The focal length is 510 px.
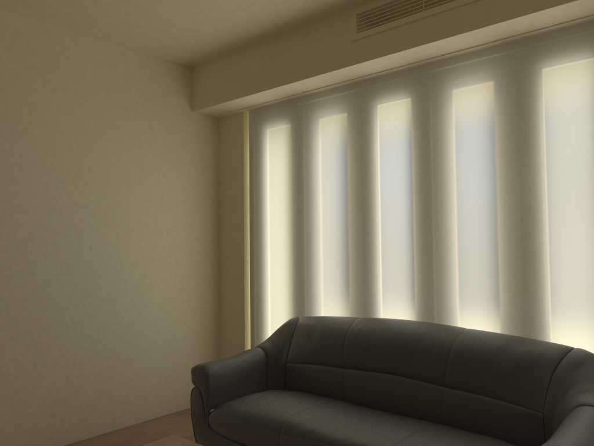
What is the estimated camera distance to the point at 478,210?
315 centimetres

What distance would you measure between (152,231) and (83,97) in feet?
3.79

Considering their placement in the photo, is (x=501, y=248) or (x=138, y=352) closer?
(x=501, y=248)

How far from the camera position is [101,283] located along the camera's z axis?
3.91m

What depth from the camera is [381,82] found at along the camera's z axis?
11.9ft

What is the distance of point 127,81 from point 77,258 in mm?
1470

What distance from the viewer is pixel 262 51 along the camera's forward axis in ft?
13.2

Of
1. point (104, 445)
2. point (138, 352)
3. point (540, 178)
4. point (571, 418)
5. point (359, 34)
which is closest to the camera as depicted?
point (571, 418)

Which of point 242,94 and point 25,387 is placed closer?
point 25,387

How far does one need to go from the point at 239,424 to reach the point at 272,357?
0.70 meters

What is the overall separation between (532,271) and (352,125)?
5.28ft

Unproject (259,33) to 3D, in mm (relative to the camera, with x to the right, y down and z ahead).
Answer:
(-282, -1430, 3884)

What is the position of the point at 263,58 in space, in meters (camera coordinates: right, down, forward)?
(-0.27, -1.29, 4.02)

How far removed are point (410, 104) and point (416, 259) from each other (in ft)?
3.42

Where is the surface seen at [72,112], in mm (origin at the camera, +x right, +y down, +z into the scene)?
(-1653, -813, 3782)

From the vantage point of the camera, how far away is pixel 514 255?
2995 mm

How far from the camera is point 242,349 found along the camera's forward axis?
4529 mm

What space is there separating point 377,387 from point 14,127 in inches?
115

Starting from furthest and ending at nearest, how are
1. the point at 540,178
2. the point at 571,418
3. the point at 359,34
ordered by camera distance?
the point at 359,34 > the point at 540,178 > the point at 571,418

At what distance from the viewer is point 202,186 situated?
15.3 ft

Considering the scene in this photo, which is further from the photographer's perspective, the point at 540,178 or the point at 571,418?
the point at 540,178

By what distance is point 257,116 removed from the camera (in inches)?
175

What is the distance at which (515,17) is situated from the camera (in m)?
2.75
